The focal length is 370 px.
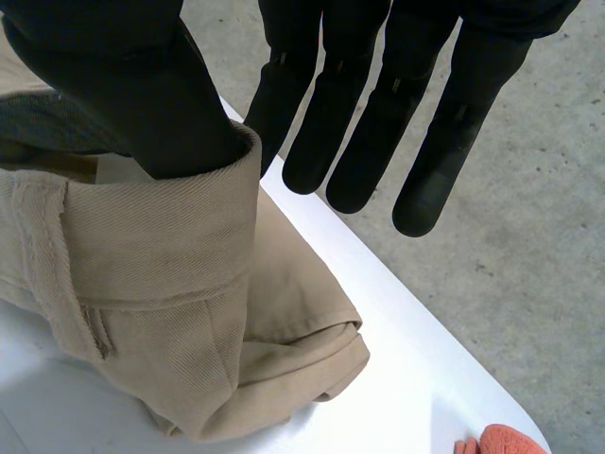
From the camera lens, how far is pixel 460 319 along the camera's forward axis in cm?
59.8

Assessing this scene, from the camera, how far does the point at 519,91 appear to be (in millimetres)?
526

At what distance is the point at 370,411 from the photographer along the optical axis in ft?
1.042

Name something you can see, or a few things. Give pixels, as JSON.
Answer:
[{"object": "orange cloth", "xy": [515, 443]}, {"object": "waistband", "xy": [160, 217]}]

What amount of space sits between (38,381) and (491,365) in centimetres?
62.1

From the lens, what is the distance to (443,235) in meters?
0.591

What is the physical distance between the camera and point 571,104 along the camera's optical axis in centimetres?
50.4

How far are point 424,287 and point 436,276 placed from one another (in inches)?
1.02

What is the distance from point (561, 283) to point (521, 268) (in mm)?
56

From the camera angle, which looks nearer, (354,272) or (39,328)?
(39,328)

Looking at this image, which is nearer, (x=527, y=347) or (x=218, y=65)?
(x=527, y=347)

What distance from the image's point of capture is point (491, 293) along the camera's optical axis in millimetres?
574

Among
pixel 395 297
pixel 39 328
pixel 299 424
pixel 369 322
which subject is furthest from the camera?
pixel 395 297

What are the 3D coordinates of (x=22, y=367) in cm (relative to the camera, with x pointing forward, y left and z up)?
(16.2, 12.2, -6.3)

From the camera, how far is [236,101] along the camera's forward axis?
69.6 cm

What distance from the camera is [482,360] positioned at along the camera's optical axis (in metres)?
0.594

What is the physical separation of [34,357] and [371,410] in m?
0.258

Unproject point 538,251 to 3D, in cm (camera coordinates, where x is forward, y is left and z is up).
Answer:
(54.1, -35.0, -4.0)
